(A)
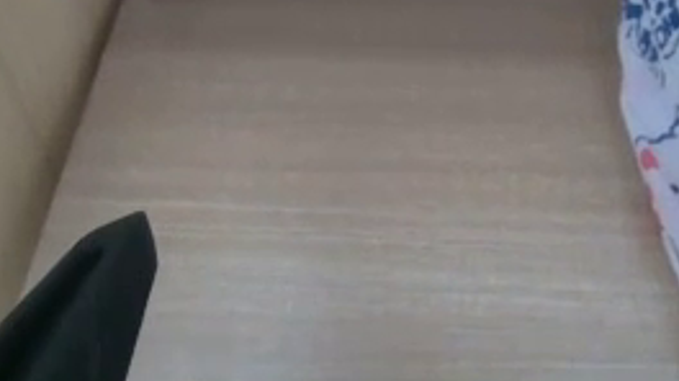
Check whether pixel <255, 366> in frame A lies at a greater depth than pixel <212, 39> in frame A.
no
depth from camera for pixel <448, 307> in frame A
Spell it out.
forty-seven centimetres
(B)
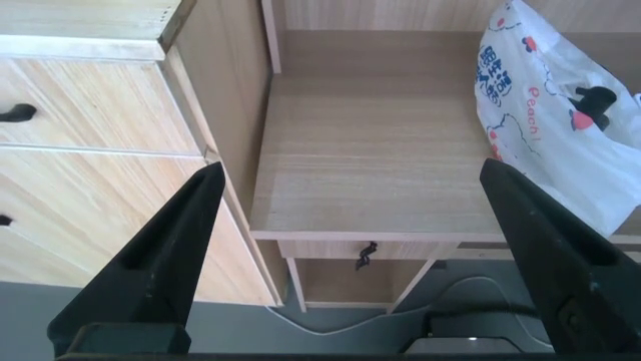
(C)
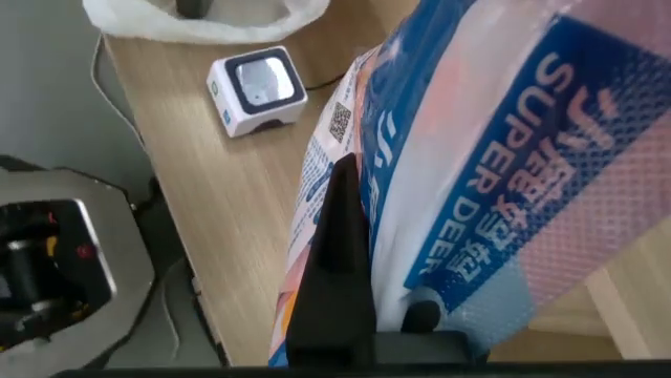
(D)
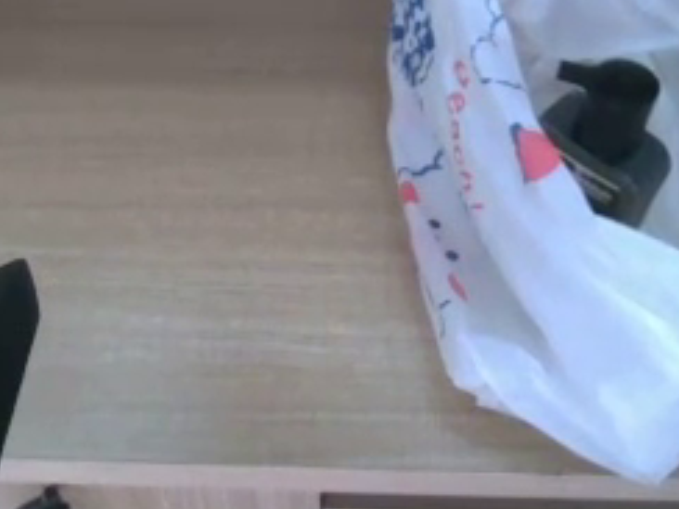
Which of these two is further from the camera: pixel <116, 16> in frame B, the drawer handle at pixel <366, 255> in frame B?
the drawer handle at pixel <366, 255> in frame B
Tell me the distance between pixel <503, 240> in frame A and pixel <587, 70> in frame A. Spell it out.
sixteen centimetres
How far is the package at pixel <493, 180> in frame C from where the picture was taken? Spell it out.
five centimetres
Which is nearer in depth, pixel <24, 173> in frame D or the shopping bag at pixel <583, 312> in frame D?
the shopping bag at pixel <583, 312> in frame D
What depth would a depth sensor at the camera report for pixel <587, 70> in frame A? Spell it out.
fifty-eight centimetres
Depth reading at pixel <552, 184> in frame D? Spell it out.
thirty-eight centimetres
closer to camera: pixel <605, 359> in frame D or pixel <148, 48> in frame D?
pixel <605, 359> in frame D
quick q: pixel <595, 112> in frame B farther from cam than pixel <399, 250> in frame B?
no
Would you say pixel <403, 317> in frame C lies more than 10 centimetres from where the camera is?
no
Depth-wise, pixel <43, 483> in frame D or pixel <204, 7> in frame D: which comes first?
pixel <43, 483> in frame D
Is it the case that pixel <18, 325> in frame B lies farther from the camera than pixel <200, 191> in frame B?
yes
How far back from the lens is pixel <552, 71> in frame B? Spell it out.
fifty-five centimetres
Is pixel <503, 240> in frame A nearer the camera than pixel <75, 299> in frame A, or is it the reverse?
pixel <75, 299> in frame A
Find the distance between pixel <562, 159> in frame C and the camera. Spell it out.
five centimetres
